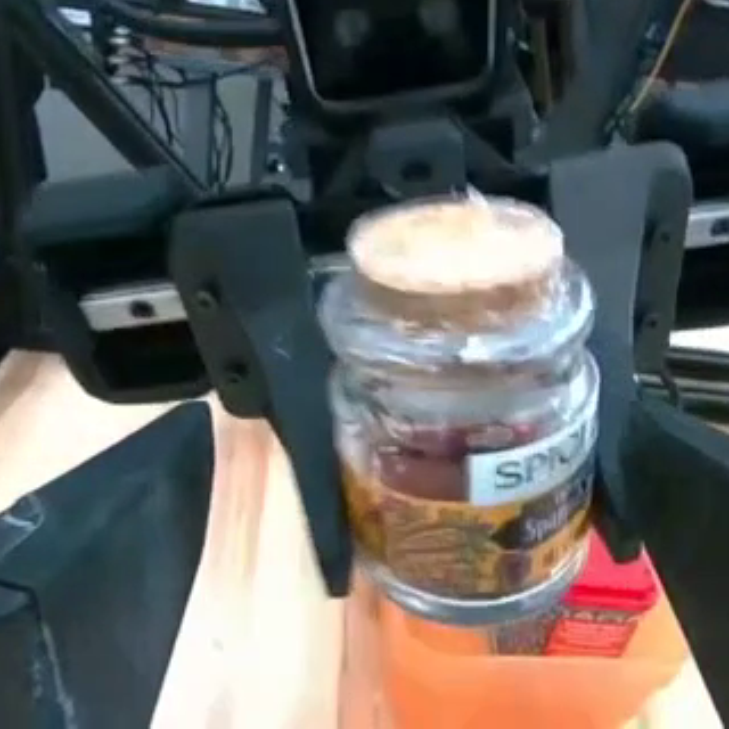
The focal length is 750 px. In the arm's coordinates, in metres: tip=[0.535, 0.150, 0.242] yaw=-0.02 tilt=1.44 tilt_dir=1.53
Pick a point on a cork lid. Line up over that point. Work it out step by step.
Cork lid: at (456, 260)
Spot straight below the gripper: (438, 439)
Error right in the image ~ -0.002 m
Error up in the image ~ 0.005 m
Image right, in the arm's axes = (cos(yaw), sin(yaw)) = (cos(-0.02), sin(-0.02)) = (1.000, -0.020)
Image up, in the arm's axes = (-sin(yaw), cos(yaw)) = (0.020, 1.000)
Move = error right * image right + error up * image up = -0.002 * (1.000, -0.020) + 0.005 * (0.020, 1.000) = (-0.002, 0.005) m
Target = tip + move = (0.535, 0.150) + (-0.002, 0.005) = (0.533, 0.155) m
Distance to move = sqrt((-0.002)**2 + 0.005**2) = 0.005 m
Already lined up (within 0.02 m)? 0.005 < 0.02, so yes
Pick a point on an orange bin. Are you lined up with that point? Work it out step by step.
Orange bin: at (456, 686)
Spot straight below the gripper: (438, 439)
Error right in the image ~ 0.051 m
Error up in the image ~ 0.103 m (measured in the arm's xy plane; from this camera angle, the point appears below the landing spot)
Image right, in the arm's axes = (cos(yaw), sin(yaw)) = (cos(-0.02), sin(-0.02)) = (1.000, -0.020)
Image up, in the arm's axes = (-sin(yaw), cos(yaw)) = (0.020, 1.000)
Move = error right * image right + error up * image up = 0.051 * (1.000, -0.020) + 0.103 * (0.020, 1.000) = (0.053, 0.102) m
Target = tip + move = (0.535, 0.150) + (0.053, 0.102) = (0.588, 0.252) m
Distance to move = sqrt(0.053**2 + 0.102**2) = 0.115 m
Lined up (within 0.02 m)? 0.115 >= 0.02, so no
